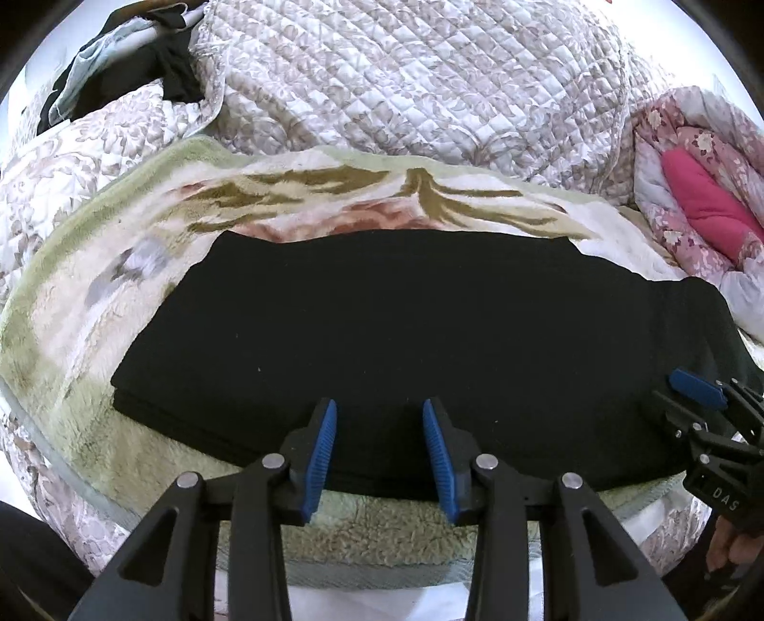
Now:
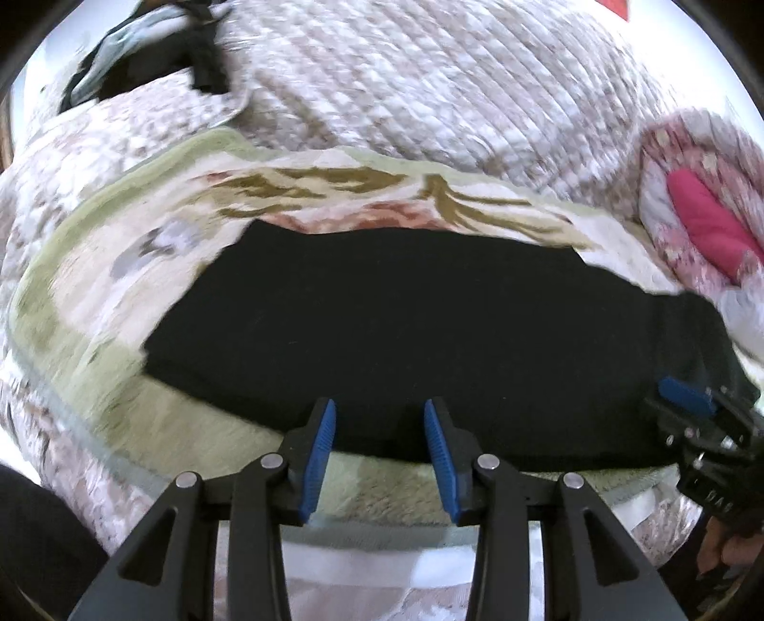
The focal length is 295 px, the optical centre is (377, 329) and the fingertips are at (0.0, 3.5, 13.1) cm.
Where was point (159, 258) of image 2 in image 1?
[127, 283]
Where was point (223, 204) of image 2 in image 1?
[194, 218]
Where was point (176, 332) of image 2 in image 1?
[147, 360]
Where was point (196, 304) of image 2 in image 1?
[167, 327]
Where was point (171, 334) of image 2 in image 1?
[141, 363]
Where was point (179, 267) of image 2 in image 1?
[149, 291]
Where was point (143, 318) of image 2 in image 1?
[113, 349]
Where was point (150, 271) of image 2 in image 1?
[119, 297]
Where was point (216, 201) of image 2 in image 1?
[187, 215]
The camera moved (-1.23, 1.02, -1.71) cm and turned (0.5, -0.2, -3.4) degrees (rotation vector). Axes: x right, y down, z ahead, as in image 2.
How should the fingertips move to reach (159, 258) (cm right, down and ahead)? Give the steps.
In image 1: (127, 283)
Lens distortion: too large to triangulate
Estimated depth ≈ 16.5 cm
Right of the camera ≈ -15.8 cm
Down from the camera ≈ -5.1 cm
Offset = (right, down, depth) − fingertips = (-15.8, -5.1, 16.5) − (0.0, 3.5, 13.1) = (-15.8, -8.6, 3.4) cm
Between the fingers? no
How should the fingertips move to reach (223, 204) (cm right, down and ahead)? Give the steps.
In image 1: (194, 218)
Lens distortion: too large to triangulate
Estimated depth ≈ 23.2 cm
Right of the camera ≈ -14.5 cm
Down from the camera ≈ -11.7 cm
Offset = (right, down, depth) − fingertips = (-14.5, -11.7, 23.2) − (0.0, 3.5, 13.1) = (-14.5, -15.2, 10.1) cm
Between the fingers? no
